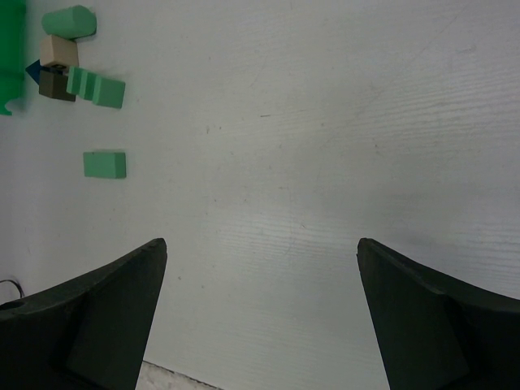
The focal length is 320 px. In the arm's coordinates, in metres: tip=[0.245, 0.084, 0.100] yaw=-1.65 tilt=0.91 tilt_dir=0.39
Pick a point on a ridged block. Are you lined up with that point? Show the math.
Ridged block: pixel (96, 88)
Spot straight below the gripper: (339, 211)
Error right in the image ≈ -0.250 m
Error up in the image ≈ 0.118 m
Image right, in the arm's axes = (cos(yaw), sin(yaw)) = (cos(-1.65), sin(-1.65)) = (-0.079, -0.997)
Image up, in the arm's axes = (-sin(yaw), cos(yaw)) = (0.997, -0.079)
Move = error right * image right + error up * image up = -0.250 * (-0.079, -0.997) + 0.118 * (0.997, -0.079) = (0.137, 0.240) m
Goal = tip + move = (0.245, 0.084) + (0.137, 0.240) = (0.382, 0.324) m
Distance to move = sqrt(0.137^2 + 0.240^2) = 0.276 m
Lined up (within 0.02 m)? 0.276 >= 0.02, so no
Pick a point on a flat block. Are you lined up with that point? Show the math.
Flat block: pixel (105, 164)
Spot straight below the gripper: (339, 211)
Error right in the image ≈ -0.265 m
Error up in the image ≈ 0.039 m
Image right, in the arm's axes = (cos(yaw), sin(yaw)) = (cos(-1.65), sin(-1.65)) = (-0.079, -0.997)
Image up, in the arm's axes = (-sin(yaw), cos(yaw)) = (0.997, -0.079)
Move = error right * image right + error up * image up = -0.265 * (-0.079, -0.997) + 0.039 * (0.997, -0.079) = (0.060, 0.261) m
Goal = tip + move = (0.245, 0.084) + (0.060, 0.261) = (0.305, 0.345) m
Distance to move = sqrt(0.060^2 + 0.261^2) = 0.268 m
Lined up (within 0.02 m)? 0.268 >= 0.02, so no
